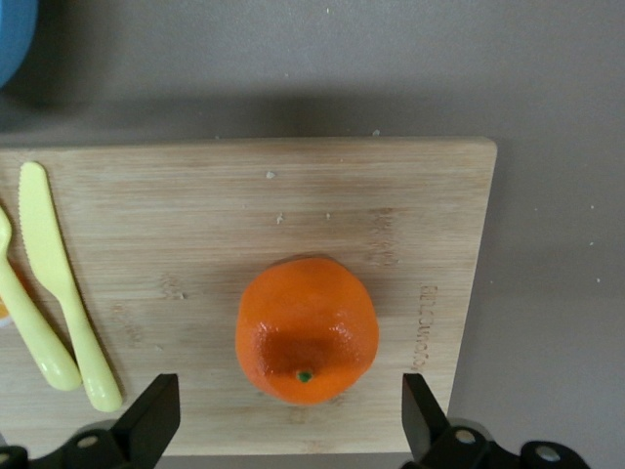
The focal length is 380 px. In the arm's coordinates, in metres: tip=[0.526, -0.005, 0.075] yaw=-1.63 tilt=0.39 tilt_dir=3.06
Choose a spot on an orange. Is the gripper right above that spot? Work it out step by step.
Orange: pixel (307, 324)
Where the gripper would land: (293, 364)
Offset right in the image ≈ 0.007 m
Offset up in the image ≈ 0.018 m
Image right, in the arm's axes = (cos(yaw), sin(yaw)) = (cos(-1.63), sin(-1.63)) = (-0.059, -0.998)
Image up, in the arm's axes = (-sin(yaw), cos(yaw)) = (0.998, -0.059)
Move = offset right * image right + offset up * image up = 0.007 * (-0.059, -0.998) + 0.018 * (0.998, -0.059) = (0.018, -0.008) m
Goal = tip + move = (0.526, -0.005) + (0.018, -0.008) = (0.544, -0.013) m
Distance to move = sqrt(0.018^2 + (-0.008)^2) = 0.01970 m
Lined up (within 0.02 m)? 0.01970 < 0.02, so yes
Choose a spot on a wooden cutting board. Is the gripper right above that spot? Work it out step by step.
Wooden cutting board: pixel (170, 227)
Where the gripper would land: (293, 364)
Offset right in the image ≈ -0.068 m
Offset up in the image ≈ 0.043 m
Image right, in the arm's axes = (cos(yaw), sin(yaw)) = (cos(-1.63), sin(-1.63)) = (-0.059, -0.998)
Image up, in the arm's axes = (-sin(yaw), cos(yaw)) = (0.998, -0.059)
Move = offset right * image right + offset up * image up = -0.068 * (-0.059, -0.998) + 0.043 * (0.998, -0.059) = (0.047, 0.065) m
Goal = tip + move = (0.526, -0.005) + (0.047, 0.065) = (0.573, 0.060) m
Distance to move = sqrt(0.047^2 + 0.065^2) = 0.080 m
Lined up (within 0.02 m)? 0.080 >= 0.02, so no
